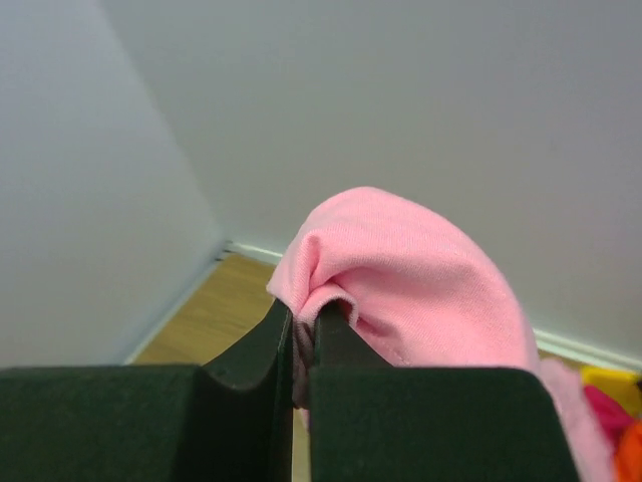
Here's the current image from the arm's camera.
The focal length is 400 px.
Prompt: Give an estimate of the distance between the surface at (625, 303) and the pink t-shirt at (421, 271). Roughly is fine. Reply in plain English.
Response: approx 0.55 m

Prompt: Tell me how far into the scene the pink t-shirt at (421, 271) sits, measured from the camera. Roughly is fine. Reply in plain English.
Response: The pink t-shirt at (421, 271) sits about 0.12 m away.

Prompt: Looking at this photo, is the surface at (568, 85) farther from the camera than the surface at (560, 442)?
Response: yes

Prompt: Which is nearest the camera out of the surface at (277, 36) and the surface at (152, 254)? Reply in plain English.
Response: It looks like the surface at (277, 36) is nearer.

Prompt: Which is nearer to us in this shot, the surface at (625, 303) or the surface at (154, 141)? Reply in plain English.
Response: That's the surface at (625, 303).

